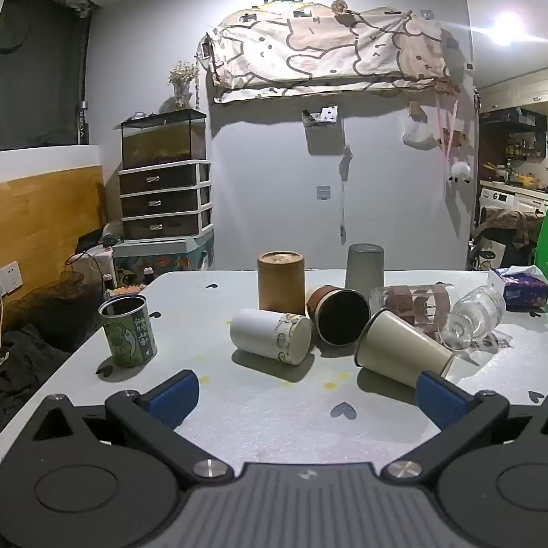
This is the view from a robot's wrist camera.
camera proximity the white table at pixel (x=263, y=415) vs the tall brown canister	The white table.
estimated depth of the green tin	38 centimetres.
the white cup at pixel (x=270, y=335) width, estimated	6 centimetres.
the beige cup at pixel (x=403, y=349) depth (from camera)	35 centimetres.
